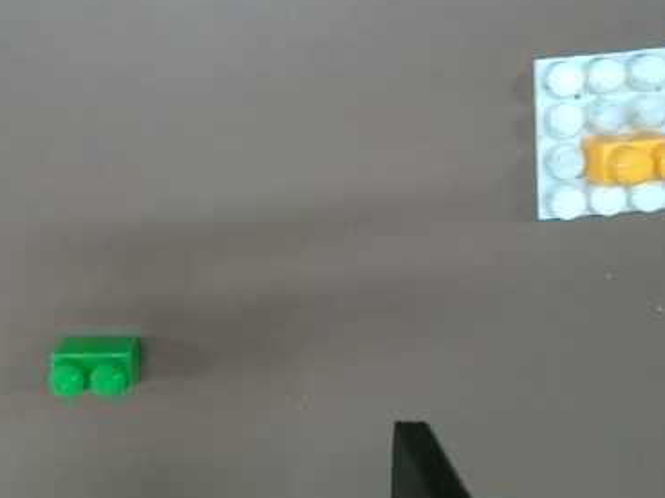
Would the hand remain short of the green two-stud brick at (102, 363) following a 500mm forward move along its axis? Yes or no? no
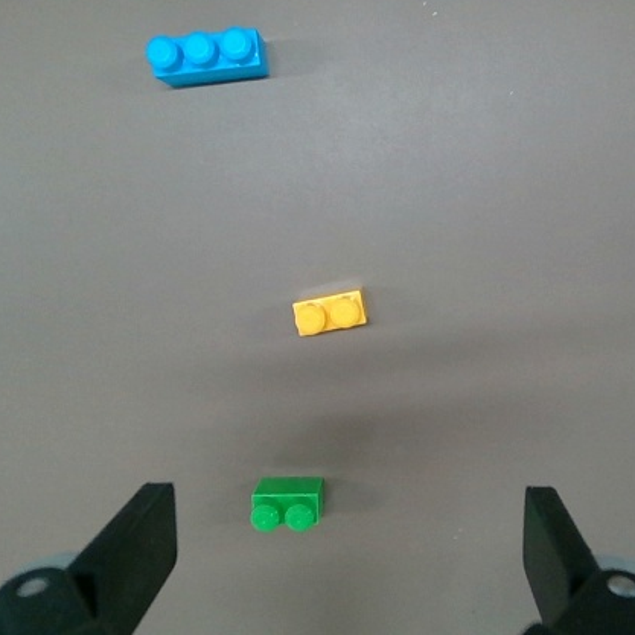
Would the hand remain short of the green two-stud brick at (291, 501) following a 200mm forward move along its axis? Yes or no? yes
